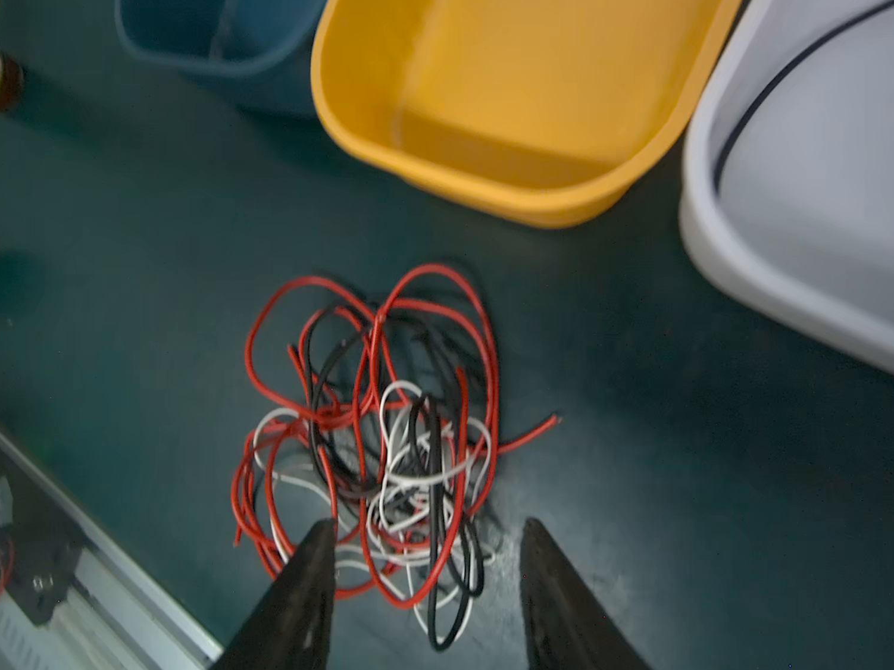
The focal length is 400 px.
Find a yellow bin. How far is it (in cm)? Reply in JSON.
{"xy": [515, 87], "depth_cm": 22.5}
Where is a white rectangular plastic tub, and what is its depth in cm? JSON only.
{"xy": [837, 235], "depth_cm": 16.9}
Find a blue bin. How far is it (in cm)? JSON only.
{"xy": [225, 25], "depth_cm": 30.3}
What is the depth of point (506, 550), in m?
0.202
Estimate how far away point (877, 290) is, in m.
0.163
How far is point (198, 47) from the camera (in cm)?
29.0
